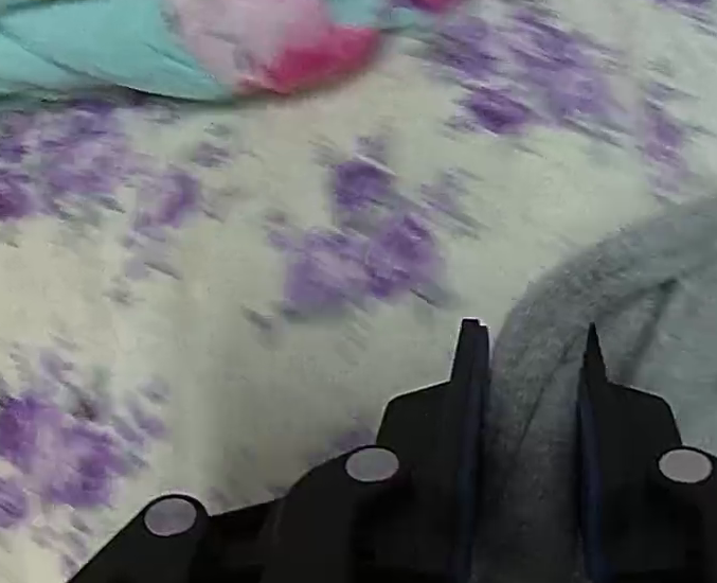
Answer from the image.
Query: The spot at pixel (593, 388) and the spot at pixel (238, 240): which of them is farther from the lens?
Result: spot at pixel (238, 240)
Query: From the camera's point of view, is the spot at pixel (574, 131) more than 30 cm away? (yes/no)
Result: No.
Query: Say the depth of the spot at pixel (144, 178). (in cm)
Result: 18.5
